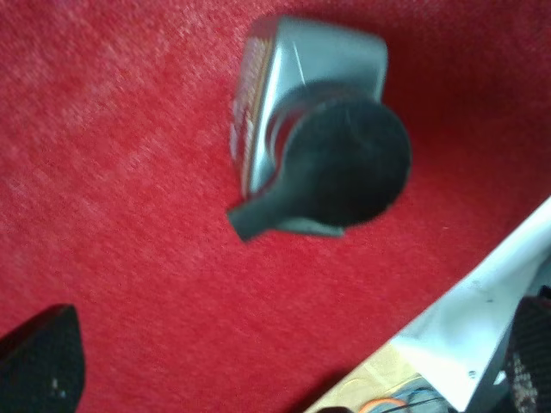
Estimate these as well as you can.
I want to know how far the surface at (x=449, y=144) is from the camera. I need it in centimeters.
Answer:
~26.9 cm
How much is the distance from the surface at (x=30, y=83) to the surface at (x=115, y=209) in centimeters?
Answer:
~6.7 cm
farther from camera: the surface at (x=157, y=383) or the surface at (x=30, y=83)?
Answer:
the surface at (x=157, y=383)
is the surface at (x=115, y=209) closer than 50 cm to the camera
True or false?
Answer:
true
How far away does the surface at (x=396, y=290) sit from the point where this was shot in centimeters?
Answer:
~29.2 cm
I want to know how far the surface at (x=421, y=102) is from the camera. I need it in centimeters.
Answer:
~25.9 cm
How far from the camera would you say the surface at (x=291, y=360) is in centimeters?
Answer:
~29.8 cm
